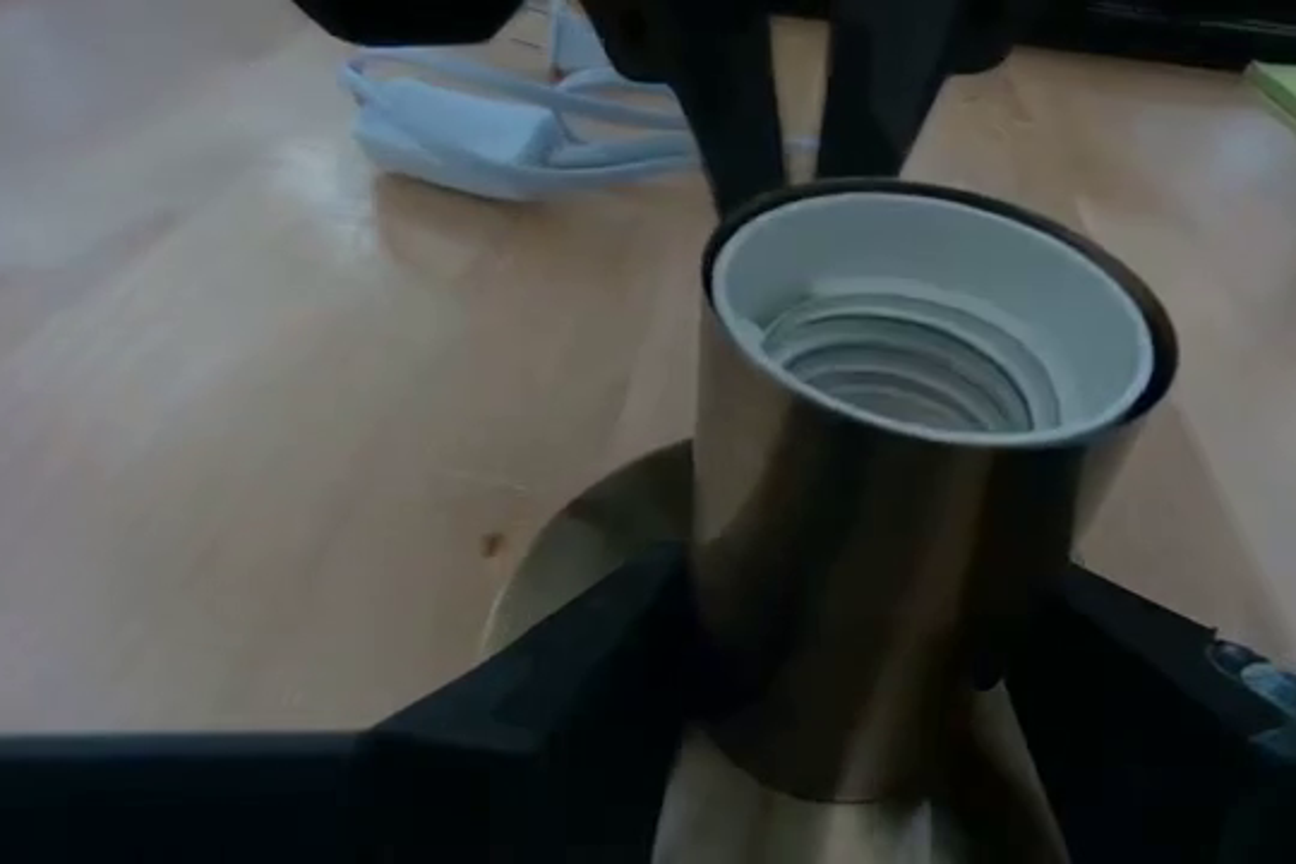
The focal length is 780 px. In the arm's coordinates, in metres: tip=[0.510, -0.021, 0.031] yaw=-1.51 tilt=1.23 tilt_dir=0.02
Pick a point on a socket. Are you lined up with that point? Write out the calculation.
Socket: pixel (925, 361)
Spot straight below the gripper: (835, 575)
Gap right in the image ~ 0.006 m
Gap up in the image ~ 0.007 m
Image right, in the arm's axes = (cos(yaw), sin(yaw)) = (cos(-1.51), sin(-1.51)) = (0.061, -0.998)
Image up, in the arm's axes = (-sin(yaw), cos(yaw)) = (0.998, 0.061)
Move = gap right * image right + gap up * image up = 0.006 * (0.061, -0.998) + 0.007 * (0.998, 0.061) = (0.007, -0.006) m
Target = tip + move = (0.510, -0.021) + (0.007, -0.006) = (0.517, -0.027) m
Distance to move = sqrt(0.007**2 + (-0.006)**2) = 0.009 m
Lined up (within 0.02 m)? 0.009 < 0.02, so yes
